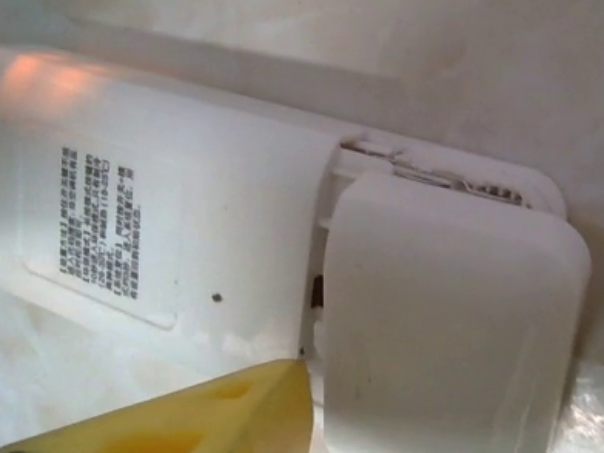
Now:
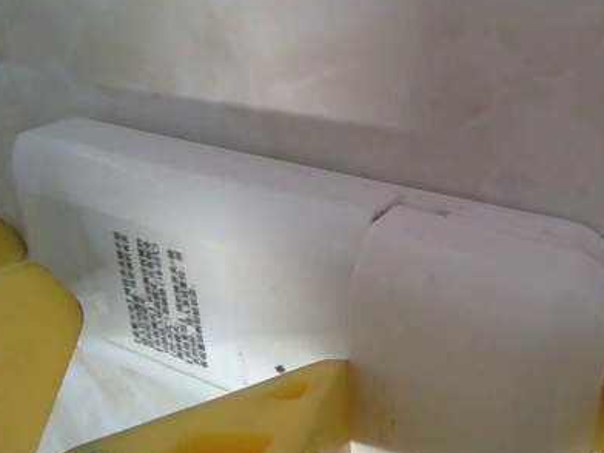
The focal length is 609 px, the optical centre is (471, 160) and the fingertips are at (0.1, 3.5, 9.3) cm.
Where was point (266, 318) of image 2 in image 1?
[211, 241]
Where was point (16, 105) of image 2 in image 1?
out of view
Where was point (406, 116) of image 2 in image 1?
[381, 62]
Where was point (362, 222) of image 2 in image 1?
[327, 146]
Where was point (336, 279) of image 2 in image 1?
[294, 198]
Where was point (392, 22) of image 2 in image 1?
out of view
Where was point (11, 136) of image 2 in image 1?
out of view
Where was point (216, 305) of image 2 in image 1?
[159, 228]
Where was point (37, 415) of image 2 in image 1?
out of view
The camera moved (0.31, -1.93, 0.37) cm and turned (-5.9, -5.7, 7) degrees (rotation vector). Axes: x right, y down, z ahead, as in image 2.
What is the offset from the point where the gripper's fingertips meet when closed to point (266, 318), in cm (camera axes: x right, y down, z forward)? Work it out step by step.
In image 1: (211, 241)
Lens distortion: small
Corrected for the turn = (211, 241) rotated by (5.9, 5.7, -7) degrees = (289, 202)
Shift in y = 202 − 318 = -116 px
Pixels from centre = 202 − 160 = 42 px
Depth = (focal length × move down − pixels from centre × move ahead) ÷ shift = (609 × (-1.93) − 42 × 0.37) ÷ (-116) = (-1175.37 − 15.54) ÷ (-116) = -1190.91 ÷ (-116) = 10.3 cm
Right of the camera = (x − centre x) × depth ÷ focal length = (266 − 471) × 10.3 ÷ 609 = -3.5 cm
Down from the camera = (y − centre y) × depth ÷ focal length = (318 − 160) × 10.3 ÷ 609 = 2.7 cm
Offset = (right, down, depth) − fingertips = (-3.5, 2.7, 10.3) − (0.1, 3.5, 9.3) = (-3.6, -0.8, 1.0) cm
Is that point where the fingertips would close? maybe
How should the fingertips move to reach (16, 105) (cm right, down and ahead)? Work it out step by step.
In image 1: out of view, so can't triangulate
Depth ≈ 15.2 cm
Right of the camera ≈ -11.6 cm
Down from the camera ≈ -1.4 cm
Offset = (right, down, depth) − fingertips = (-11.6, -1.4, 15.2) − (0.1, 3.5, 9.3) = (-11.7, -4.9, 5.9) cm
Is that point where the fingertips would close? no
